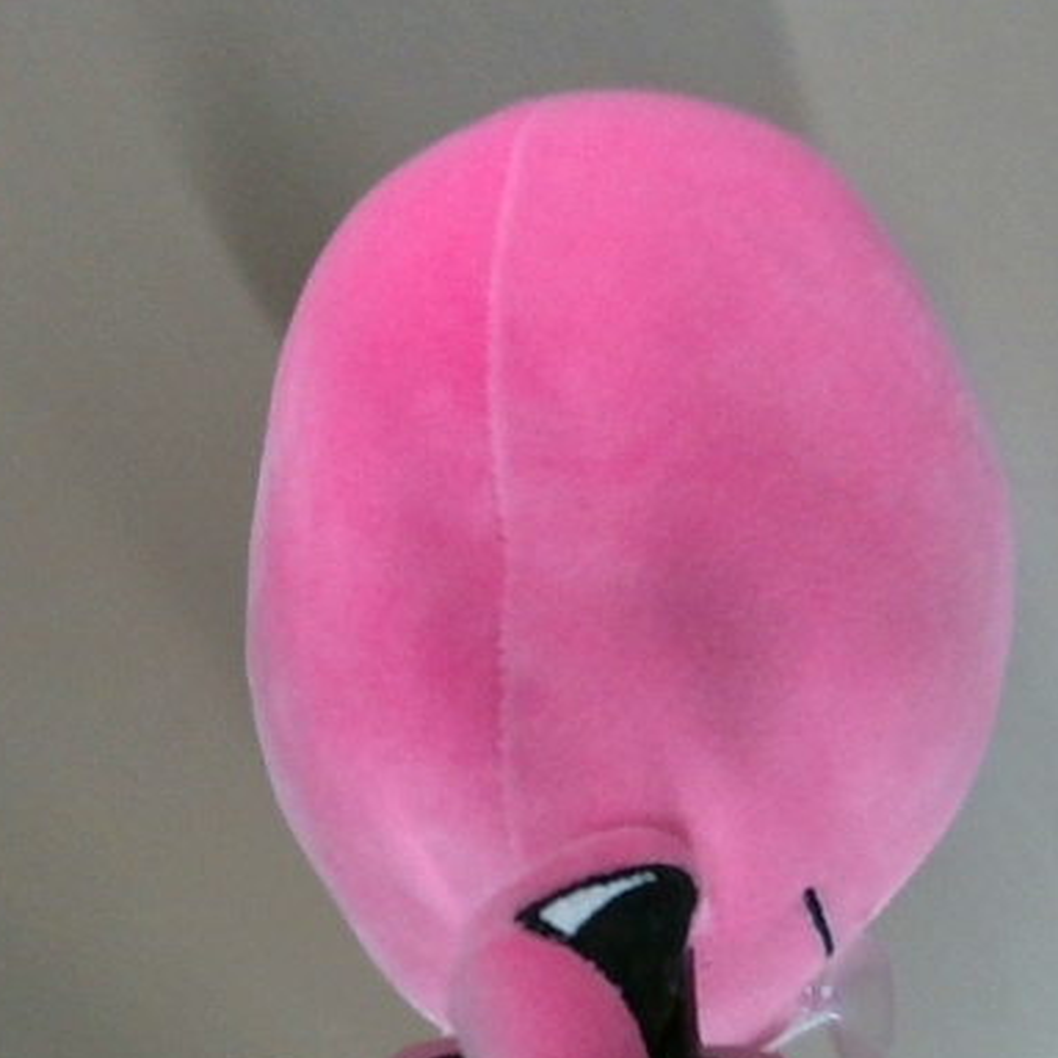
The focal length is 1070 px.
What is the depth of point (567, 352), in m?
0.151
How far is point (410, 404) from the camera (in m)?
0.147
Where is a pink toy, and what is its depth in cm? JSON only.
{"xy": [633, 542], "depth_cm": 14.8}
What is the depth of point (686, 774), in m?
0.147
